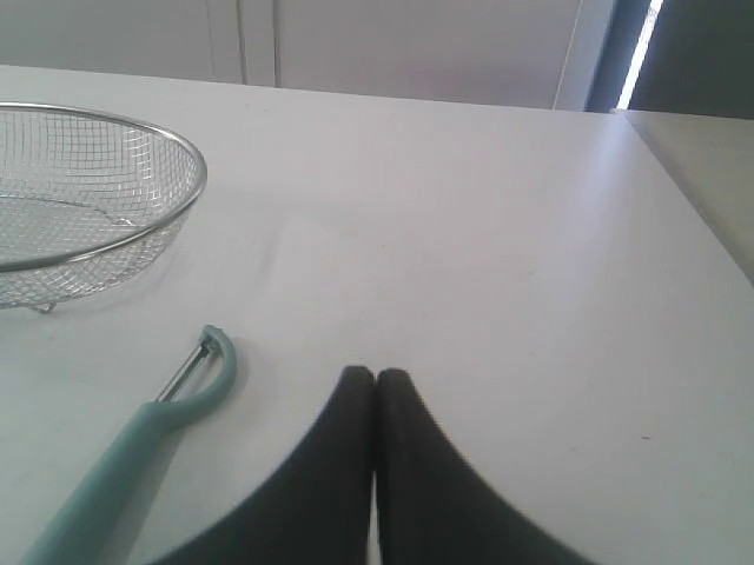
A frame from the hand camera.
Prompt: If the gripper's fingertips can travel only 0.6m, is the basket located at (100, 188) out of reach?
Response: no

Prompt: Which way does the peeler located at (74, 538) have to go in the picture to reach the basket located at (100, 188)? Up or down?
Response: up

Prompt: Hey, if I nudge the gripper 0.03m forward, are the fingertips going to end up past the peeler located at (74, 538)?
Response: no

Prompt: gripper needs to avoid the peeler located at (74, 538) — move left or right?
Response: right

